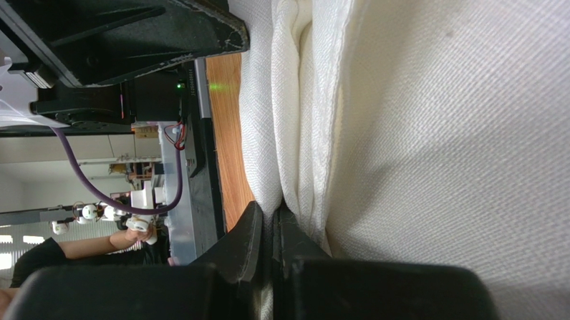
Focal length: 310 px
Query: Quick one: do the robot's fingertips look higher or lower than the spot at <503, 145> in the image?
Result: lower
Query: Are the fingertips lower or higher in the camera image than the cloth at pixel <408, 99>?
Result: lower
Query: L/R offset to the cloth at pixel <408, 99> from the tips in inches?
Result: 1.6 to the right
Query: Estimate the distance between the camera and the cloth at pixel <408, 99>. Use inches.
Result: 3.5
